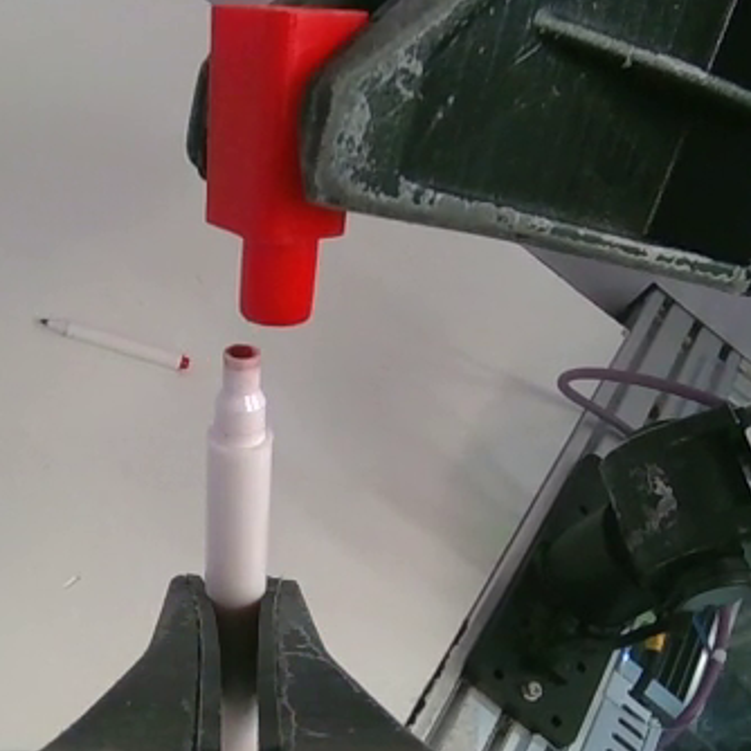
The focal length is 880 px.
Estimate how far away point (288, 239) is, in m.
0.096
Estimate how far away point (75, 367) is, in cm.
48.8
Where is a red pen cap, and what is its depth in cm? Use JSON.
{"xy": [270, 50], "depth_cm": 8.8}
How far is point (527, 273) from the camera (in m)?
0.664
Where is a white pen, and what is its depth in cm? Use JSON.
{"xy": [149, 354], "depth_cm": 50.7}
